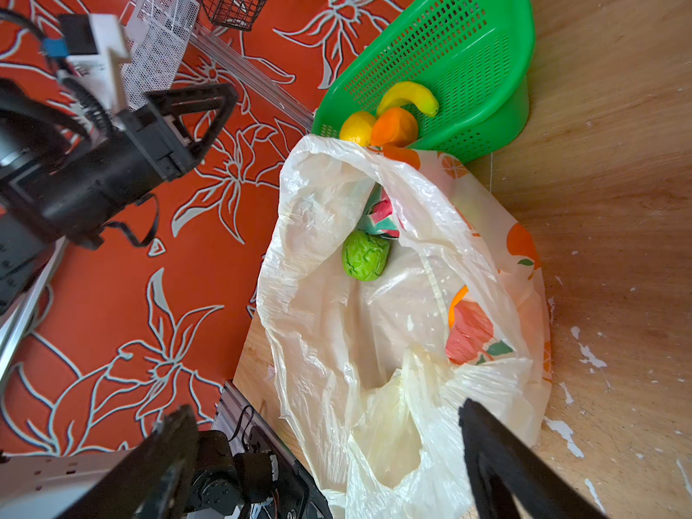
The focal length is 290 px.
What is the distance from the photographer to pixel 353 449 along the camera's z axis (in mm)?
238

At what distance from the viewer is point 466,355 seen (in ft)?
0.668

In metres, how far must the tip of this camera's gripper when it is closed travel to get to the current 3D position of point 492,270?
0.128

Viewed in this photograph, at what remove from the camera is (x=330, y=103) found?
0.573 meters

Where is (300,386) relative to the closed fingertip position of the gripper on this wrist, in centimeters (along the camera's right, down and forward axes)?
(-4.7, 8.9, 24.2)

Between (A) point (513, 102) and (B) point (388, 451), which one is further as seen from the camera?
(A) point (513, 102)

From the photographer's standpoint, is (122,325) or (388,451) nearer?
(388,451)

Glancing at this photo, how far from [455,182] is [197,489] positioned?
0.470m

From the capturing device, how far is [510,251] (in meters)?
0.255

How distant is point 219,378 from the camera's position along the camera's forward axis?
732 mm

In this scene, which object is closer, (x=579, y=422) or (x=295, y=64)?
(x=579, y=422)

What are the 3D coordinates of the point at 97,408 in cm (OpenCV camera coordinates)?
(-51.4, 28.7, 57.7)

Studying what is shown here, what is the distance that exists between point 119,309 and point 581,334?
0.762 m

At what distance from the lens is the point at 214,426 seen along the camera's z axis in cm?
70.8

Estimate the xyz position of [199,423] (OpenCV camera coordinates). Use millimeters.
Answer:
(-361, 375, 702)

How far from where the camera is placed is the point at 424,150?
31.5 centimetres

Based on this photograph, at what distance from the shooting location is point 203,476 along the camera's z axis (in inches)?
14.72

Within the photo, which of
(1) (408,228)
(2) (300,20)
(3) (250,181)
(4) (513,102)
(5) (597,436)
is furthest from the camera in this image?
(3) (250,181)

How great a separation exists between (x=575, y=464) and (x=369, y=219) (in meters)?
0.287

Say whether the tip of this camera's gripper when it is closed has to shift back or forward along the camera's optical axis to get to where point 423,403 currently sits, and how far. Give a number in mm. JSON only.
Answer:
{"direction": "forward", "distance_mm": 104}

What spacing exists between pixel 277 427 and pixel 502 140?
0.535 meters

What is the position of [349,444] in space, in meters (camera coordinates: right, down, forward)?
(0.001, 0.140, 0.240)

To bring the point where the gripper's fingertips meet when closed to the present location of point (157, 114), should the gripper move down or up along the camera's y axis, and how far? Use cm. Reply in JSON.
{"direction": "up", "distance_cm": 16.5}

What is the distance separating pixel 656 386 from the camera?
21.5 centimetres

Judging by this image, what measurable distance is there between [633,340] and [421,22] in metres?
0.455

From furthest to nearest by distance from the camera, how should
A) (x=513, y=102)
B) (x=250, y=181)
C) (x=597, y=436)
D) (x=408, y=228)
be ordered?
(x=250, y=181) → (x=513, y=102) → (x=597, y=436) → (x=408, y=228)

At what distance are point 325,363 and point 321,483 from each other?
11.1 centimetres
